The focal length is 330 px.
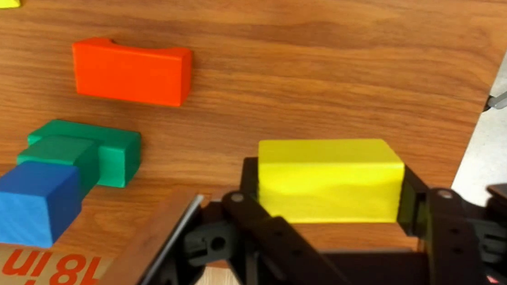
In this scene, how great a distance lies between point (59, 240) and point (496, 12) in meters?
0.353

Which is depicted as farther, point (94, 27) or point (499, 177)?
point (499, 177)

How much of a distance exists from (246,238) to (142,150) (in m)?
0.163

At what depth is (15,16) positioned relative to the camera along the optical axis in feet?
0.686

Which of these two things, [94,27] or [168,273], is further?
[94,27]

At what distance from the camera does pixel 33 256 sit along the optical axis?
291 millimetres

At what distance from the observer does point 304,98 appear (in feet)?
0.722

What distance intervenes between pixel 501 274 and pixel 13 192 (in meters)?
0.203

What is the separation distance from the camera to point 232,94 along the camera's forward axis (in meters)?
0.222

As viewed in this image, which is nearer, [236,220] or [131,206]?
[236,220]

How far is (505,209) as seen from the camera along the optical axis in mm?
111

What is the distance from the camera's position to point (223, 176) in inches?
9.77

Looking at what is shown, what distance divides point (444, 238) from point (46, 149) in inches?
7.70

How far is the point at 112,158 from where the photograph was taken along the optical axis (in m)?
0.214

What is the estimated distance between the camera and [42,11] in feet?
0.679

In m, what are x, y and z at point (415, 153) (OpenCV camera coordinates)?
(0.114, 0.008, 0.232)

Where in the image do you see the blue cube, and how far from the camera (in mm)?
(25, 206), 162 mm

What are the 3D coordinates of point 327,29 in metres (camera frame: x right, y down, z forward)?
(0.045, -0.069, 0.202)
